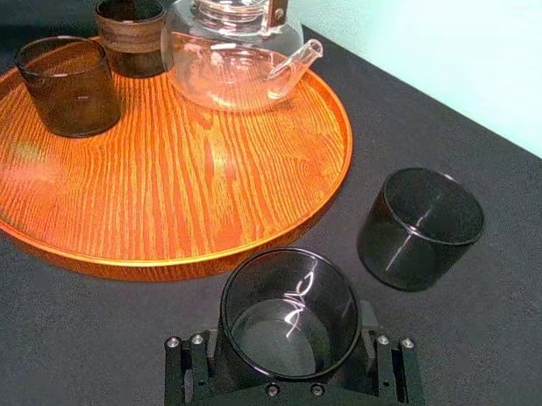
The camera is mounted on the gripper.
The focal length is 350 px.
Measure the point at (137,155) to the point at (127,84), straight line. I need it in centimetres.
Approximately 11.6 cm.
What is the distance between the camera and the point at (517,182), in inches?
About 12.8 in from the camera.
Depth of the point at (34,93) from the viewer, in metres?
0.270 m, roughly.
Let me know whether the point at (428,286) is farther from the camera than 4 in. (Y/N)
Y
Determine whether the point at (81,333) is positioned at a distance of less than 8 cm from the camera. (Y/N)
N
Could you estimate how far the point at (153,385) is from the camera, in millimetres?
It's roughly 181 mm from the lens.
